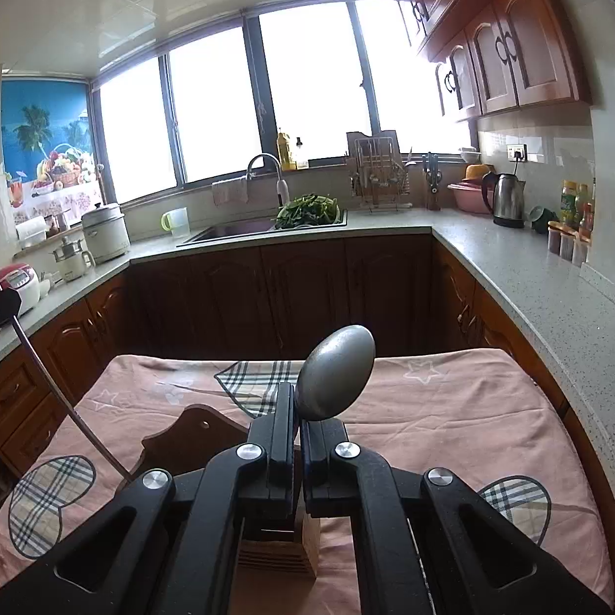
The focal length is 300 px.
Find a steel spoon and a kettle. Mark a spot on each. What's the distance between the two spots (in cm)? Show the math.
Steel spoon: at (338, 373), depth ≈ 9.3 cm
Kettle: at (505, 199), depth ≈ 95.7 cm
Difference across the image ≈ 99.0 cm
Depth difference = 95.7 - 9.3 = 86.4 cm
Total distance = √(difference across the image² + depth difference²) = √(99.0² + 86.4²) = 131.4 cm
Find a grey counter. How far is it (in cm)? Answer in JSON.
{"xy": [531, 280], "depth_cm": 54.9}
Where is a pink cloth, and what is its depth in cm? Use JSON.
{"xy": [432, 407], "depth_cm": 37.7}
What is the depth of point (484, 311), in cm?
64.7
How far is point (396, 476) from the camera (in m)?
0.070
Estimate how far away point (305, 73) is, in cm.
145.4
